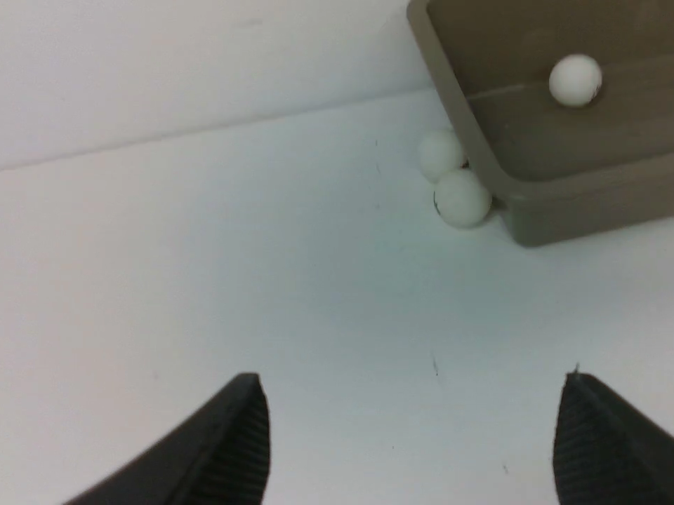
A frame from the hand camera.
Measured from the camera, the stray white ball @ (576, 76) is 473 millimetres away.
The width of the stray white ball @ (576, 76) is 39 millimetres.
